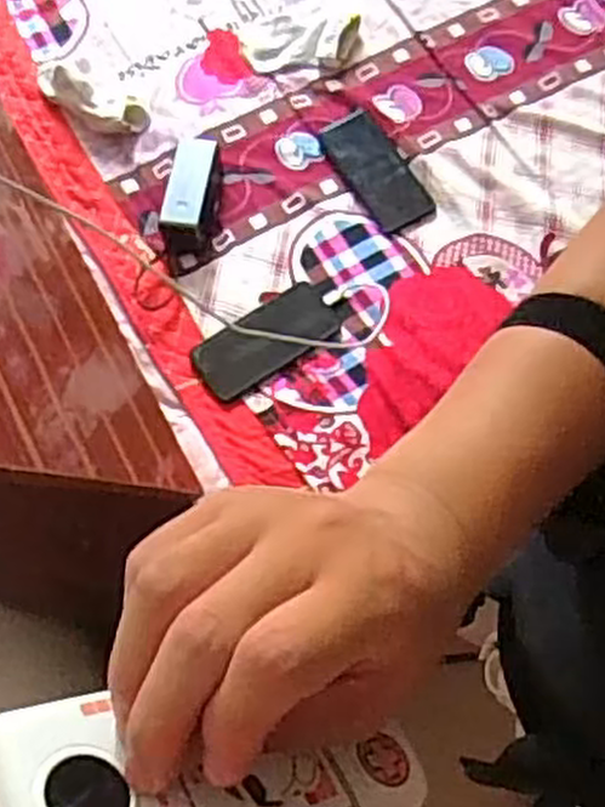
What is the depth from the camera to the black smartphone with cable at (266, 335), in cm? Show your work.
Edge pixels: (202, 383), (341, 299)
Actual span across the view ≈ 18.2 cm
Apparent span = sqrt((341 - 202)^2 + (383 - 299)^2) = 162 px
Focal length ≈ 910 px
Depth = focal length * actual span / apparent span = 910 * 18.2 / 162 = 102.2 cm
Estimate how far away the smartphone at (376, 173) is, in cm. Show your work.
Edge pixels: (340, 121), (413, 227)
Actual span across the view ≈ 15.9 cm
Apparent span = sqrt((413 - 340)^2 + (227 - 121)^2) = 129 px
Depth = focal length * actual span / apparent span = 910 * 15.9 / 129 = 112.2 cm
